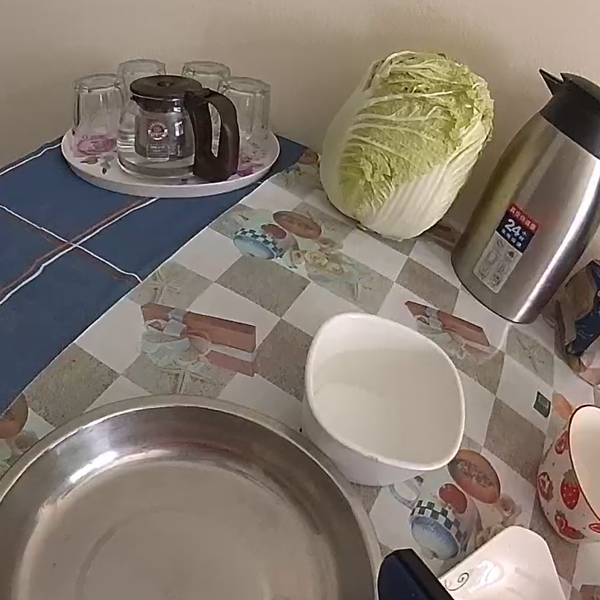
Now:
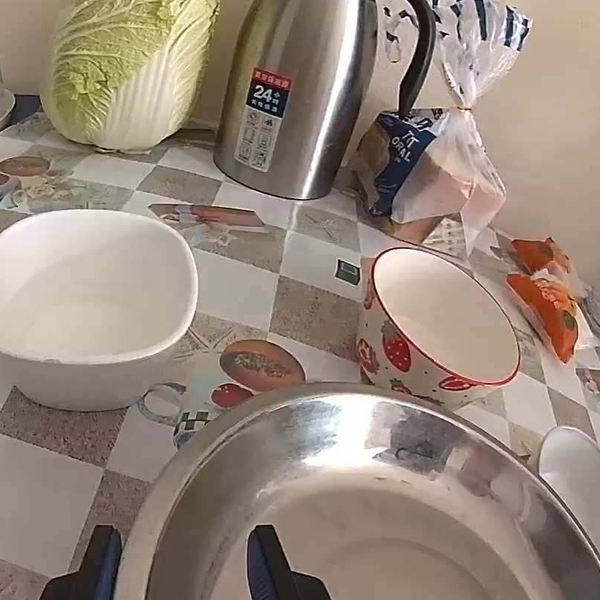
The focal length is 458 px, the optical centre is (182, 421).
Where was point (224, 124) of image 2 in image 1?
[469, 234]
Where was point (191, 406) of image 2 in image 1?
[425, 496]
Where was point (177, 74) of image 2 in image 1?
[448, 187]
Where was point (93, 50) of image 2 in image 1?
[386, 145]
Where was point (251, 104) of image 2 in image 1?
[500, 233]
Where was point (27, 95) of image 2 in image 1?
[286, 140]
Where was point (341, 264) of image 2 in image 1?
[539, 396]
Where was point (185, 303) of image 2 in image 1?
[456, 432]
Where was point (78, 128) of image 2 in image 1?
[352, 205]
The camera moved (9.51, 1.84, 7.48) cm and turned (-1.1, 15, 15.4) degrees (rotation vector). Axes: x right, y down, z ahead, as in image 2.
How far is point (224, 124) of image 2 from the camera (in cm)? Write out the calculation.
Same point in image 1: (469, 234)
Lens distortion: too large to triangulate
Depth by eye ≈ 36.9 cm
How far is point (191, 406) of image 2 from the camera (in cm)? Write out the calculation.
Same point in image 1: (425, 496)
Lens distortion: too large to triangulate
Depth by eye ≈ 25.4 cm
